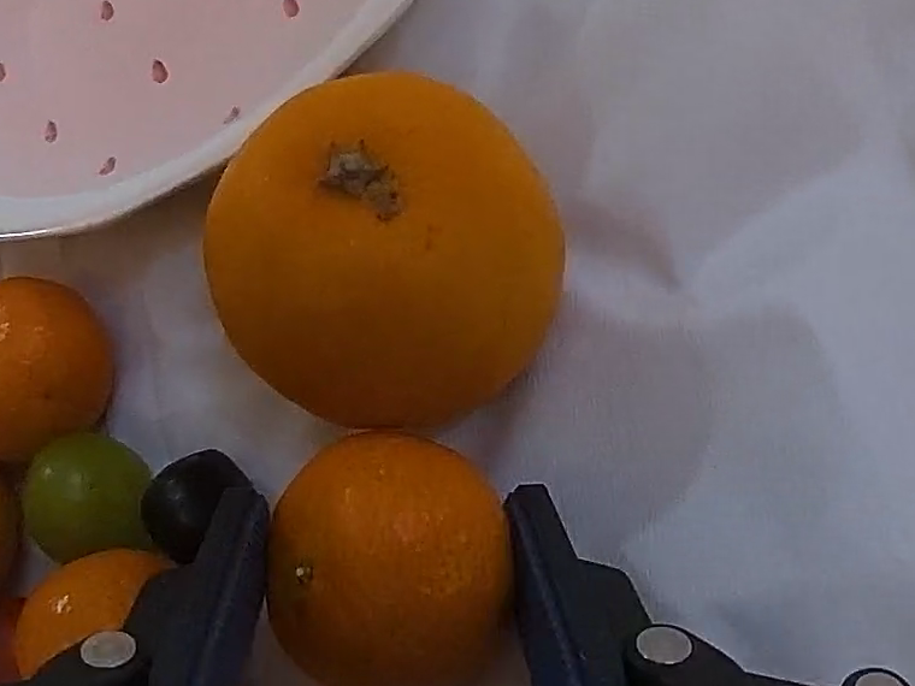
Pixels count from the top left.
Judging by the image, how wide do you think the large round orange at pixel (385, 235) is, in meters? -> About 0.058 m.
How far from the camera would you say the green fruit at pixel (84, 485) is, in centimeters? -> 13.9 cm.
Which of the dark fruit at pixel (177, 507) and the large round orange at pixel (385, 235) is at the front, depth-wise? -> That would be the large round orange.
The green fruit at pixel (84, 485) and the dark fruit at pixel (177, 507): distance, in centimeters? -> I'd say 2.1 cm.
